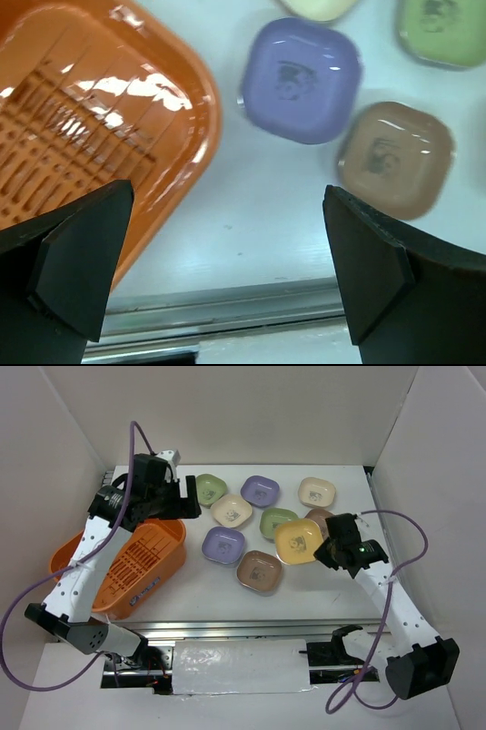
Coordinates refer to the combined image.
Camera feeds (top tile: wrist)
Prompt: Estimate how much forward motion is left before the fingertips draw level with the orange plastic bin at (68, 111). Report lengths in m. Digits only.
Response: 0.215

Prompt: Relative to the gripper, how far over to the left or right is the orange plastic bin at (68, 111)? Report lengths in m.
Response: left by 0.196

